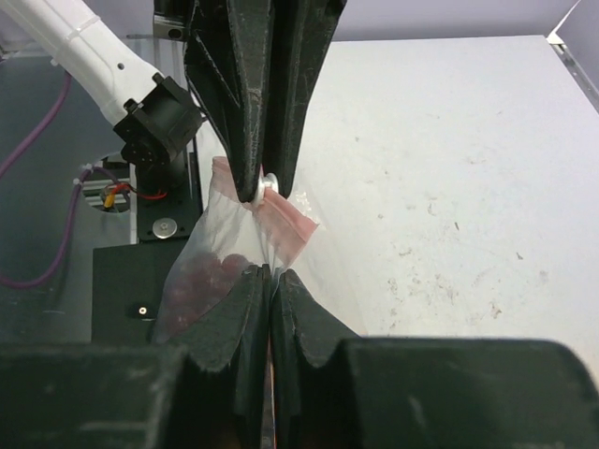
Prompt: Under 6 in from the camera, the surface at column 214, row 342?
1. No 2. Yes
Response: 2

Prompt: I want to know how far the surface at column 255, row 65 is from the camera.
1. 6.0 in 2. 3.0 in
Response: 1

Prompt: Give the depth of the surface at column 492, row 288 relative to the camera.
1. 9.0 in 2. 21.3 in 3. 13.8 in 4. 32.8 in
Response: 2

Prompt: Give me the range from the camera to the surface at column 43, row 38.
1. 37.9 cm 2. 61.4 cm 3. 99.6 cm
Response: 1

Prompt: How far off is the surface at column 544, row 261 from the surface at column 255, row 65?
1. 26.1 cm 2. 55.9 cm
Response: 2

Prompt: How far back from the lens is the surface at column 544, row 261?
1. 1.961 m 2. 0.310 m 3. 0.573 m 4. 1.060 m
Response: 3

